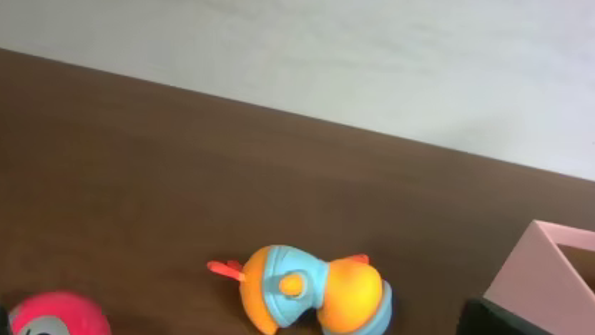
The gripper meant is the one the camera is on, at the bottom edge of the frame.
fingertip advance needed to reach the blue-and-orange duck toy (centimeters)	15.0
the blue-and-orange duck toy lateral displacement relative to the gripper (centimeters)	right 3.1
